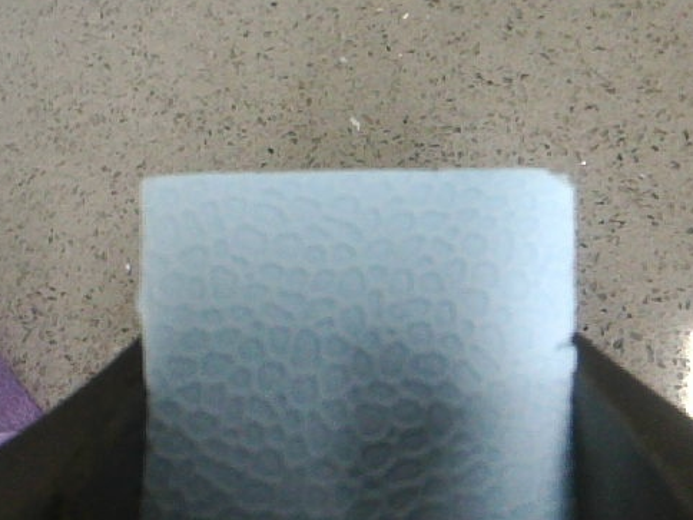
**Question:** How far away does point [520, 493] sit from the point where this was shot? (in millimeters)
**Answer:** ~93 mm.

**Question:** Estimate how far from the lens point [683, 388] is. (in millimeters)
**Answer:** ~208 mm.

**Question:** From where the camera sits, does point [626, 83] lie nearer than point [519, 274]?
**Answer:** No.

**Question:** Looking at this photo, what's the depth of point [626, 184]? (in millimeters)
**Answer:** ~221 mm.

**Question:** Would you say point [152, 214] lies more than 70 mm from where the camera is?
**Answer:** Yes.

**Question:** Check: point [557, 454] nearer than 200 mm to camera?
**Answer:** Yes.

**Question:** Tell me the distance between point [152, 214] and point [626, 83]. (in millimeters)
**Answer:** ~186 mm.

